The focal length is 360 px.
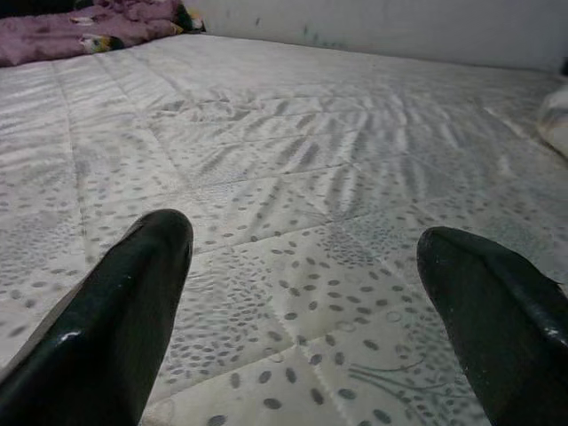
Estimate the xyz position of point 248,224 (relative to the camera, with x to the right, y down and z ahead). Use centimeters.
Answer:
(-3.3, 1.2, 31.3)

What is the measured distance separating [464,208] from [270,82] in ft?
1.755

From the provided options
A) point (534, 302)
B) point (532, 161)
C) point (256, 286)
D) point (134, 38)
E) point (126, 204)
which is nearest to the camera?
point (534, 302)

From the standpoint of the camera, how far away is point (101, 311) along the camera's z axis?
0.192 feet

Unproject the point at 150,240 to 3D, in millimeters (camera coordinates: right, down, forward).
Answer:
(-30, 6, 79)

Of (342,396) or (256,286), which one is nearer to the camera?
(342,396)

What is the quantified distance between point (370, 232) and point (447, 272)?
236 mm

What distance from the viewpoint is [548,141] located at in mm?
550

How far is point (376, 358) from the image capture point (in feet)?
0.683

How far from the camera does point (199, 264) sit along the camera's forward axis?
0.265 metres

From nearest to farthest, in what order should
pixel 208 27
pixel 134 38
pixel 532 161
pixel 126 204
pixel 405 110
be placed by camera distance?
1. pixel 126 204
2. pixel 532 161
3. pixel 405 110
4. pixel 134 38
5. pixel 208 27

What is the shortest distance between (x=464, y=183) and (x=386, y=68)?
0.721 metres

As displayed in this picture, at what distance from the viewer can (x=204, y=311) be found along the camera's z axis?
227 millimetres

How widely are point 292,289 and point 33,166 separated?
320 mm

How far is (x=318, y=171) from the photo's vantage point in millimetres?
418

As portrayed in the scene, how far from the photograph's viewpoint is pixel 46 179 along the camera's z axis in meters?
0.359

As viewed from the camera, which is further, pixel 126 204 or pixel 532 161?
pixel 532 161

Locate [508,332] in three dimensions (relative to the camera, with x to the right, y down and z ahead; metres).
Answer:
(0.040, 0.022, 0.065)

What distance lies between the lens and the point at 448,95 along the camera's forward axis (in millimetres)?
816

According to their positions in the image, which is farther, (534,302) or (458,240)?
(458,240)

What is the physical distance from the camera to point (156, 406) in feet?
0.574

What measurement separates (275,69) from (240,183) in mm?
619

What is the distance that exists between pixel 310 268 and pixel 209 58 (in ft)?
2.886
